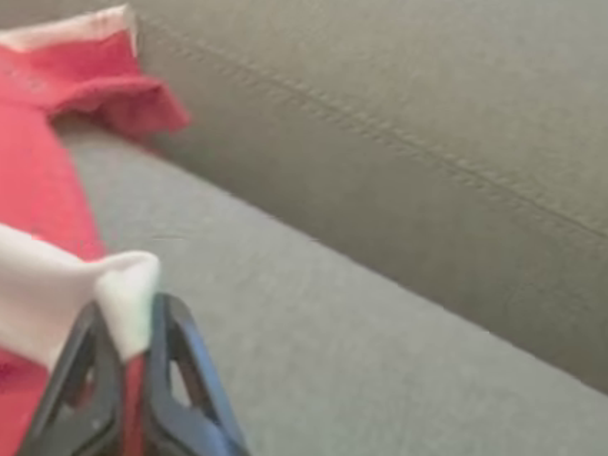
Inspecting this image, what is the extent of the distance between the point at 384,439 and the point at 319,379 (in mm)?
23

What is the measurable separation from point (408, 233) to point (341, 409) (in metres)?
0.19

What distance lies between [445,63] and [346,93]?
2.42 inches

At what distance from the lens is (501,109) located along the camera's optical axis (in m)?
0.41

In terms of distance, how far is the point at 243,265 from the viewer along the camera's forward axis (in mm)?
233

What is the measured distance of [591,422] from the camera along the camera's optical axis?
0.24 m

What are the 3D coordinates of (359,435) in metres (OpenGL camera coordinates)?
(0.014, -0.056, -0.197)

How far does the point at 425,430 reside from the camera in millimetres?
209

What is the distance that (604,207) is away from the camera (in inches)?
15.41

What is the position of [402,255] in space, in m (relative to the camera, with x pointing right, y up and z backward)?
(0.048, -0.014, -0.383)

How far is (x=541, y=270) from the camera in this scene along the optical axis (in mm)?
381

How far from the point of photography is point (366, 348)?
22.7 cm

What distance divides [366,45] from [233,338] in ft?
0.81

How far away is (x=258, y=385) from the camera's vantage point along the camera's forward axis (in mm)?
196

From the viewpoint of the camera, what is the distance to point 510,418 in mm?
228

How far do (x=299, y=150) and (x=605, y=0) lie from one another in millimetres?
285

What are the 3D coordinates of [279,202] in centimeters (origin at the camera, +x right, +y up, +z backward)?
(-1.4, 1.4, -38.5)
